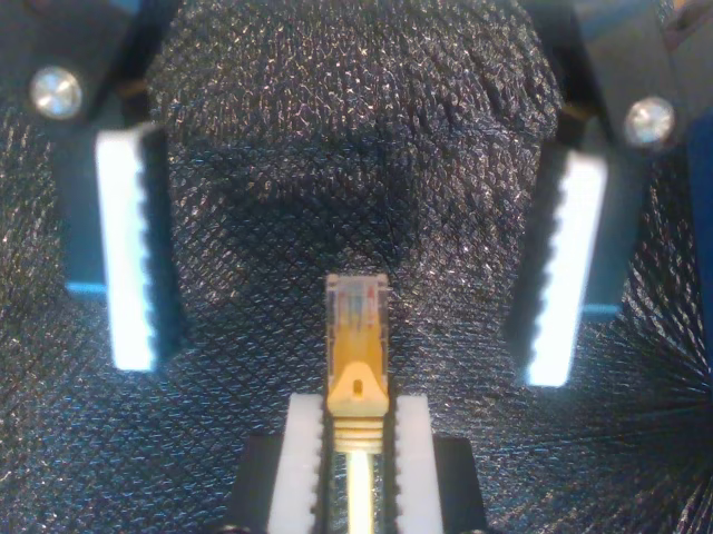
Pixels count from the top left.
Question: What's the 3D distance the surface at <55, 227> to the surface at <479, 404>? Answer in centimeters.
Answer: 30.0 centimeters.

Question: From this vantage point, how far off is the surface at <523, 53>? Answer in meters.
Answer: 0.467 meters.

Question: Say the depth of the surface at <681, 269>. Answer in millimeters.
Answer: 459 millimeters.

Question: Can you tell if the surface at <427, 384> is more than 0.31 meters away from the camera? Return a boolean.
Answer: True

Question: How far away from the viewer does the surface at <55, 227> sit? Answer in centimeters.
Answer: 44.8 centimeters.

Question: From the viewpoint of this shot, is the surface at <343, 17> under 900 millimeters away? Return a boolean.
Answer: True

